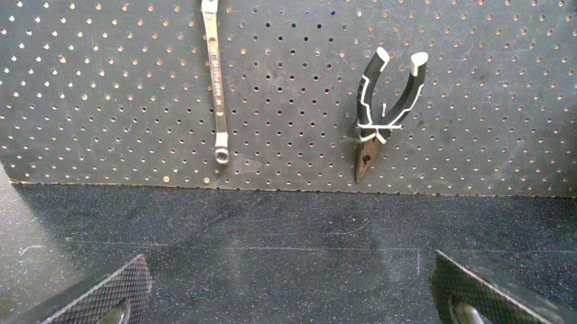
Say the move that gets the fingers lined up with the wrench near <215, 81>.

Left by 8.5 cm, up by 1.4 cm.

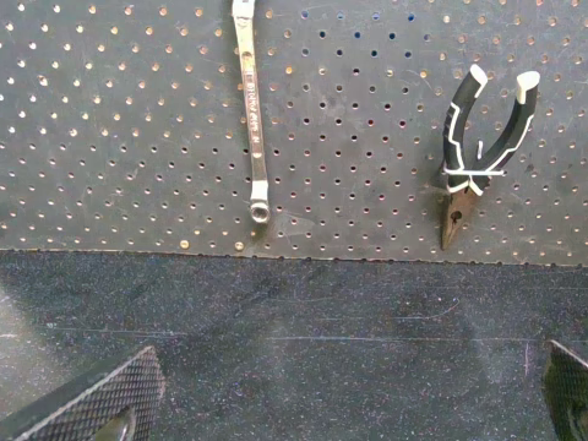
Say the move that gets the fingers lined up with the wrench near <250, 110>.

Left by 8.6 cm, up by 1.4 cm.

